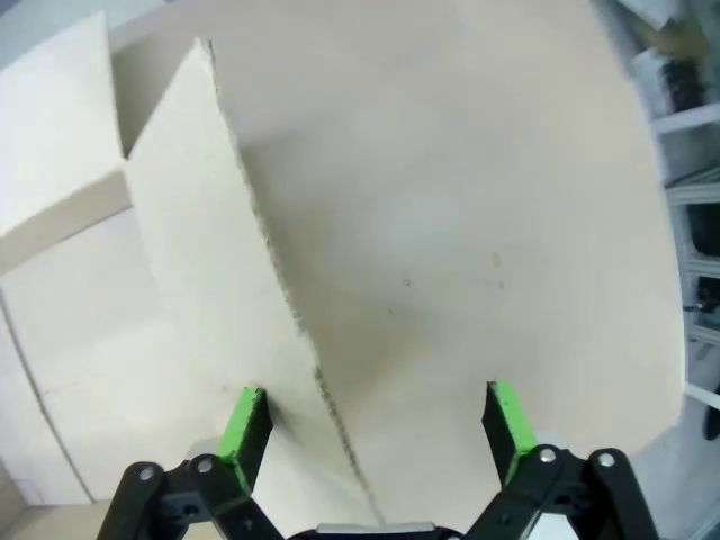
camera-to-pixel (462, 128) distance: 0.309 metres
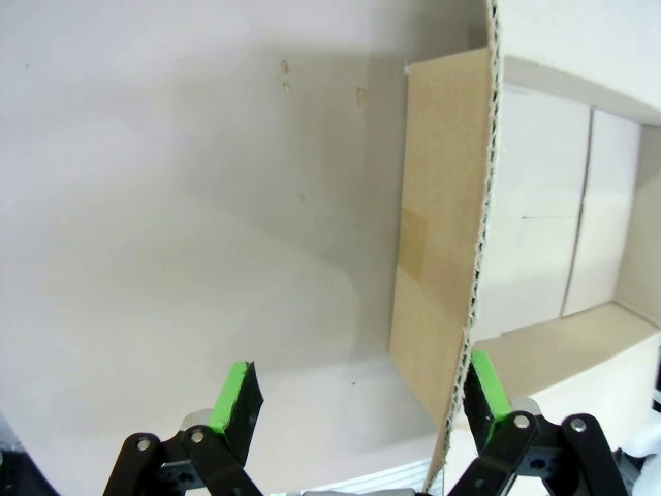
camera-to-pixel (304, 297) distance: 0.295 metres
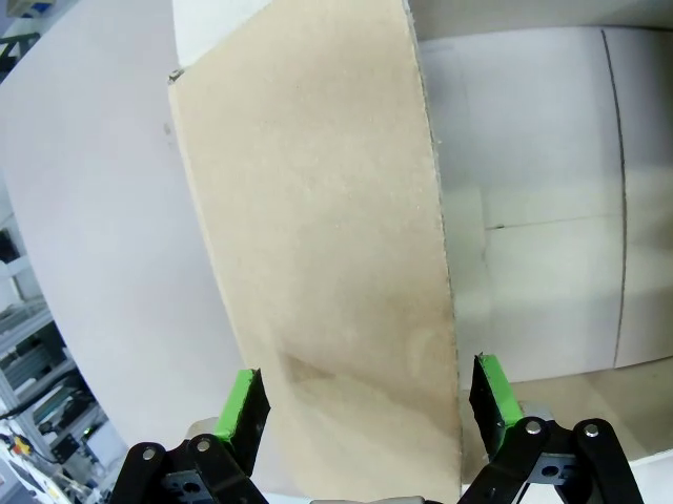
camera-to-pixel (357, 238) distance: 0.116 metres
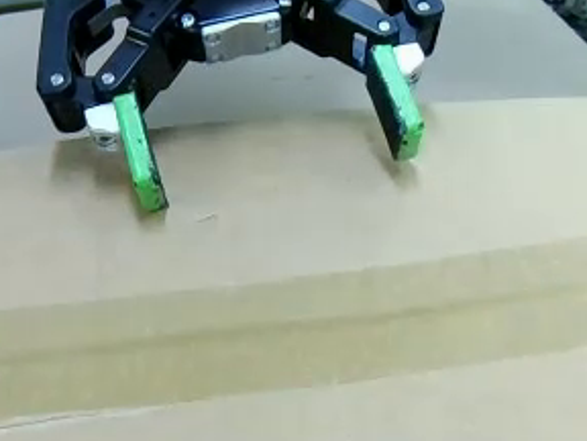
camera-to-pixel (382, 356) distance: 0.199 metres
